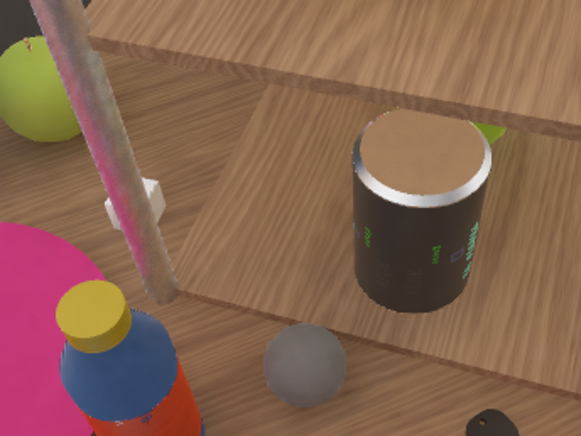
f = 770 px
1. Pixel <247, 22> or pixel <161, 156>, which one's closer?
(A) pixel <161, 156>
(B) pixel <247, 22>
B
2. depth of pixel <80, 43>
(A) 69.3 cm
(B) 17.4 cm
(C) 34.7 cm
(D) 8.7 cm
C
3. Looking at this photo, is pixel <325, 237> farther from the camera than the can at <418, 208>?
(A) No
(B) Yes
B
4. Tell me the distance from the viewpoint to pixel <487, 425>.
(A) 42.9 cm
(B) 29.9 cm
A
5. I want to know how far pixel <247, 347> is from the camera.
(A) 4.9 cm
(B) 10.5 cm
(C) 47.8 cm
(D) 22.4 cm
C
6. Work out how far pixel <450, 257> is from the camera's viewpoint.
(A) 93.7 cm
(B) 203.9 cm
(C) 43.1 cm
C
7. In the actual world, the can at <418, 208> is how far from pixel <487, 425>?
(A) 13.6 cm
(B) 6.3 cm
A
